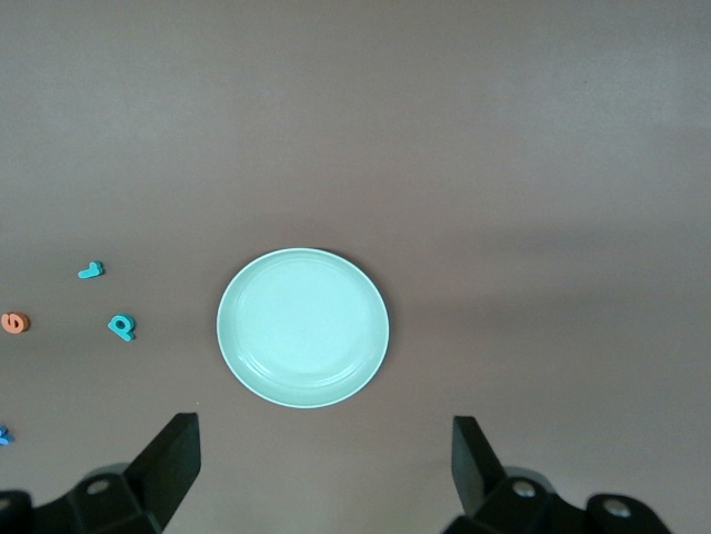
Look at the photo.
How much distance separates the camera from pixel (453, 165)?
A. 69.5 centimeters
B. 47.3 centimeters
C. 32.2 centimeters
B.
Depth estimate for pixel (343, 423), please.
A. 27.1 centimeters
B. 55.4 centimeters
B.
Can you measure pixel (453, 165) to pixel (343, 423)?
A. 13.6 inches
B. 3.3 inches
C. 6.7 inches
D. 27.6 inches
A.
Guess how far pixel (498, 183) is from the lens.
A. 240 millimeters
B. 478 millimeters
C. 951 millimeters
B.
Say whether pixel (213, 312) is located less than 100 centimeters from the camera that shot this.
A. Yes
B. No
A.
